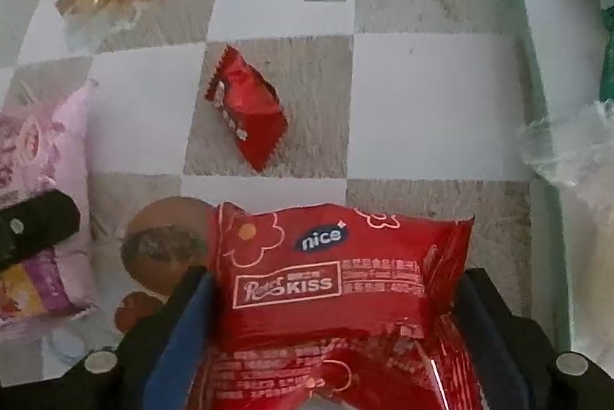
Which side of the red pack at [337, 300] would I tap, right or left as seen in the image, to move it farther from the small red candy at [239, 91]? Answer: left
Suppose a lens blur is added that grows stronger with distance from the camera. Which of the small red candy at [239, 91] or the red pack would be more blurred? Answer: the small red candy
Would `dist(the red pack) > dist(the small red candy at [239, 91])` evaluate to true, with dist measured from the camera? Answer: no
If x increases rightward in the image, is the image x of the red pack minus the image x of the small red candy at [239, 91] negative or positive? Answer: positive
